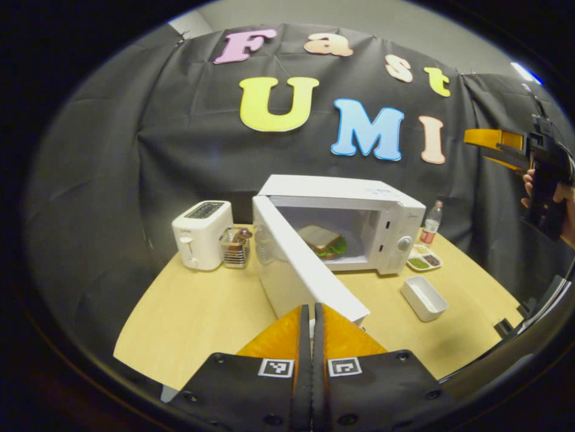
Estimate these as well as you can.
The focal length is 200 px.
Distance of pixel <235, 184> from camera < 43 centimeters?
no
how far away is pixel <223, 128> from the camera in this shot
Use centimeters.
around 70.4 centimeters
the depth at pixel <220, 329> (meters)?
around 0.342 meters
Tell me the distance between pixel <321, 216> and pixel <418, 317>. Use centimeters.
around 50.0 centimeters
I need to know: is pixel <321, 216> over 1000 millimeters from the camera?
no
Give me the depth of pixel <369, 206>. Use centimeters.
around 45.2 centimeters
